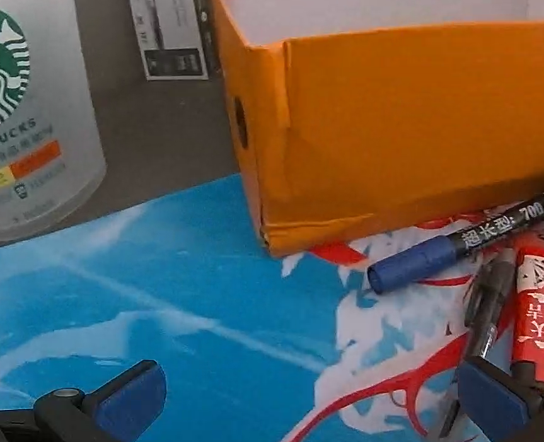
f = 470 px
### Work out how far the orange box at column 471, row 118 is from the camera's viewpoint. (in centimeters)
roughly 19.2 cm

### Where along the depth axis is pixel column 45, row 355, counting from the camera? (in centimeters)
roughly 19.6 cm

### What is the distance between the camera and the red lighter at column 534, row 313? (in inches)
roughly 6.5 in

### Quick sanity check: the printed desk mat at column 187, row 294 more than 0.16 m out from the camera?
yes

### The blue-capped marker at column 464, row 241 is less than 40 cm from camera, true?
yes

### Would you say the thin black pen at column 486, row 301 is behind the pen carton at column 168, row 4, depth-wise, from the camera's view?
no

